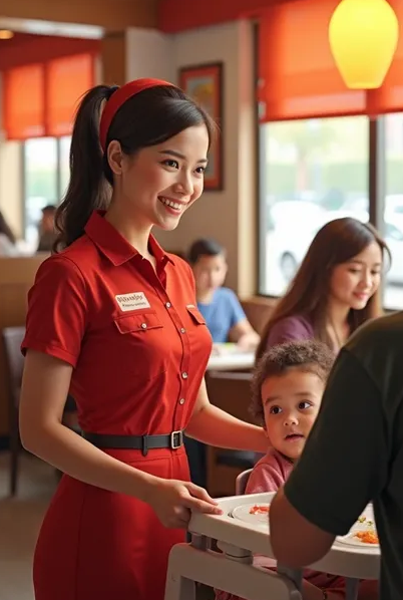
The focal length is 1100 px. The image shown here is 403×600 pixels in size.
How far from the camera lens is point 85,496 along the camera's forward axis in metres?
2.14

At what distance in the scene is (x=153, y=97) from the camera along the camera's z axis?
6.98ft

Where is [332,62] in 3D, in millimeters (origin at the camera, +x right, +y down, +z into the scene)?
(755, -1367, 6327)

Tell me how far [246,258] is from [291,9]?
1.62 m

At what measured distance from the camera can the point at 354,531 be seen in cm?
196

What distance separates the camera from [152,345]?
212 cm

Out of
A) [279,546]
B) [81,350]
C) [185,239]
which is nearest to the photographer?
[279,546]

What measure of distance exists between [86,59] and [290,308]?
6457 millimetres

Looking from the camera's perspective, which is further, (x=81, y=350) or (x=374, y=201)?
(x=374, y=201)

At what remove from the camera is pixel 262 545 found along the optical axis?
183 cm

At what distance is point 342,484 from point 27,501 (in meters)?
4.92

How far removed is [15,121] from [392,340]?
10715 millimetres

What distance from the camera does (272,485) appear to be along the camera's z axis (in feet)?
7.76

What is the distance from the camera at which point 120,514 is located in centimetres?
213

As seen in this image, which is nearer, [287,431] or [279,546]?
[279,546]

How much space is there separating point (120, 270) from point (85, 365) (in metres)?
0.21

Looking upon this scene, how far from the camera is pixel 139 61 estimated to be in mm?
7551

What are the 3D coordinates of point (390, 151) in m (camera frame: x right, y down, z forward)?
(1.08, -0.85, 6.30)

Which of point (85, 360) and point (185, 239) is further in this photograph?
point (185, 239)

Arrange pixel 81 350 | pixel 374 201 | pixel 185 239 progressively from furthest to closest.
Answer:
pixel 185 239
pixel 374 201
pixel 81 350

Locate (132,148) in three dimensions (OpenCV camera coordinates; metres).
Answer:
(-0.13, -0.29, 2.13)

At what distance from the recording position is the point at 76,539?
7.04 feet

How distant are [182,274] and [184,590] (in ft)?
2.24
